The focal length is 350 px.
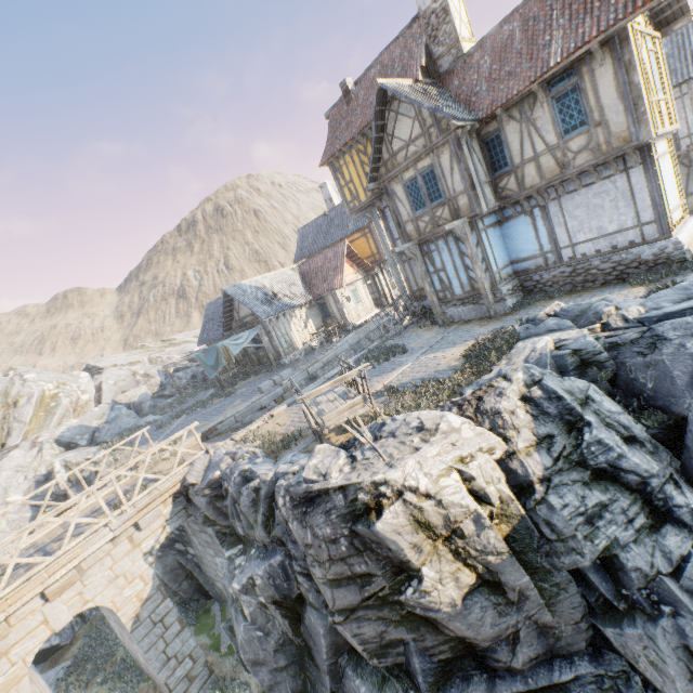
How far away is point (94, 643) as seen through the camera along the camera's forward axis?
49.3 feet

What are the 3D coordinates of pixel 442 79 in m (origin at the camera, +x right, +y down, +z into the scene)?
(4.09, -11.40, 14.80)

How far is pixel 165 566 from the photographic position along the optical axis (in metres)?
13.7

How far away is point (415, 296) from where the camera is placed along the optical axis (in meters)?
19.7

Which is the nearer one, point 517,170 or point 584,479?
point 584,479

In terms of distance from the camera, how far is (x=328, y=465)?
7.33 m

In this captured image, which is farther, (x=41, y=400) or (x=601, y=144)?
(x=41, y=400)

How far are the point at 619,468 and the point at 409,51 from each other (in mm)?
17496

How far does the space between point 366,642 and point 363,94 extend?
21.5 m

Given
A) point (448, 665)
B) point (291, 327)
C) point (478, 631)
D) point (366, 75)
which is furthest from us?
point (291, 327)

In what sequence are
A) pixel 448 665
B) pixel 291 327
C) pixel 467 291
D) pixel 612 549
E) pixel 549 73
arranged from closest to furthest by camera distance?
pixel 612 549, pixel 448 665, pixel 549 73, pixel 467 291, pixel 291 327

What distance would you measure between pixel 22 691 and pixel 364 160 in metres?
21.5

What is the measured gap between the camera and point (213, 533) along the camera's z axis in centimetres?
1164

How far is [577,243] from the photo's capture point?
41.1 ft

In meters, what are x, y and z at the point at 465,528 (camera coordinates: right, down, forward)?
(2.07, 3.19, 6.06)

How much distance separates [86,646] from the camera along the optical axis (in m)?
15.0

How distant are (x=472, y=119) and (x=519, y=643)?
14425 millimetres

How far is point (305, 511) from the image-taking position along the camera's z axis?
7172 mm

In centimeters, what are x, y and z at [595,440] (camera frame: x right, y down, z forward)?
(465, 175, 649)

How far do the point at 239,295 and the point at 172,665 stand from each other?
62.2 ft

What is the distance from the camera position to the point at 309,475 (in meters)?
7.27

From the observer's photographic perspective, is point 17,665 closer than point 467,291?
Yes

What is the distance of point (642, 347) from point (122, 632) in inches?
651
